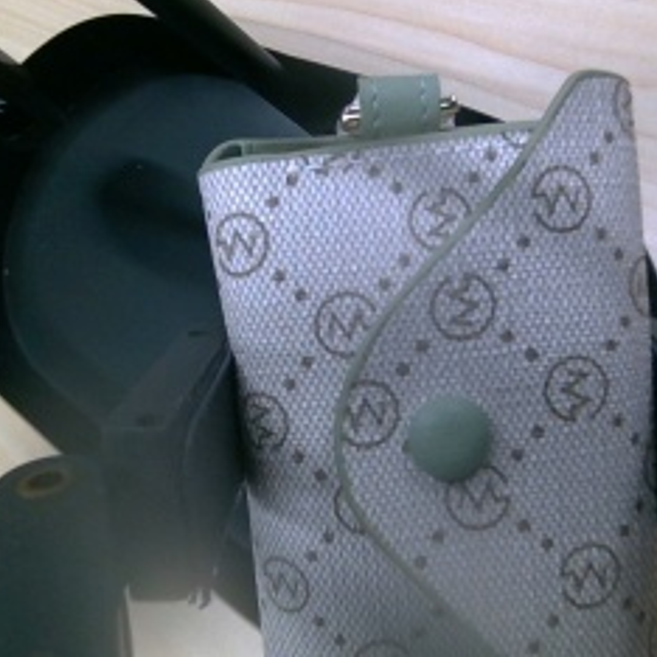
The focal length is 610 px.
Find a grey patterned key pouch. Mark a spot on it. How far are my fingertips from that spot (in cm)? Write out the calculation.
Where the fingertips would meet: pixel (426, 355), depth ≈ 11.2 cm
Grey patterned key pouch: pixel (430, 251), depth ≈ 7.5 cm
Forward = object depth − fingertip depth = 7.5 − 11.2 = -3.7 cm
Right of the fingertips ≈ -0.2 cm
Down from the fingertips ≈ -1.5 cm
Distance = √(forward² + right² + down²) = √((-3.7)² + (-0.2)² + (-1.5)²) = 4.0 cm
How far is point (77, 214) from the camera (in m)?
0.265
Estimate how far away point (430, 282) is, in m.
0.075
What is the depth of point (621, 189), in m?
0.074
